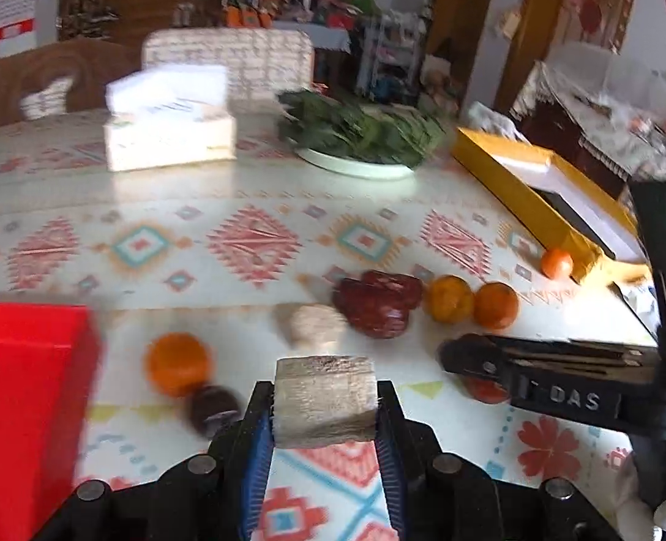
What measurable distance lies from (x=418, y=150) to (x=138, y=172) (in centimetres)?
31.4

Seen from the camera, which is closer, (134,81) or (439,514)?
(439,514)

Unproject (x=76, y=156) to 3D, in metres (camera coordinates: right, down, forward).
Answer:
(-0.322, -0.151, 0.382)

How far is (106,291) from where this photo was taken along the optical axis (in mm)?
226

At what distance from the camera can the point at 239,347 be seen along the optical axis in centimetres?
21.2

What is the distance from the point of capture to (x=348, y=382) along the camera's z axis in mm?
106

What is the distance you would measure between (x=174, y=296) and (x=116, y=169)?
0.209 meters

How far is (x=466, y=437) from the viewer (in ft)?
0.614

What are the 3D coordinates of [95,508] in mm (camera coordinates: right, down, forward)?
(-49, 49, 55)

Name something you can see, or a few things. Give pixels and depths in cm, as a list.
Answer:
- pale chunk (326, 402): 10.2 cm

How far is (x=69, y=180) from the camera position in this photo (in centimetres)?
33.3

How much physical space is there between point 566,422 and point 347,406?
19.1cm

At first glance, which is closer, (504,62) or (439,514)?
(439,514)

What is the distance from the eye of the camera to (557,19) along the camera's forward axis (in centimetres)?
201.8

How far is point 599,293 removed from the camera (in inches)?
12.97

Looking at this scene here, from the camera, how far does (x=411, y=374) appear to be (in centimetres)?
21.7

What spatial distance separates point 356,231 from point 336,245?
1.21 inches

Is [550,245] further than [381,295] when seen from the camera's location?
Yes
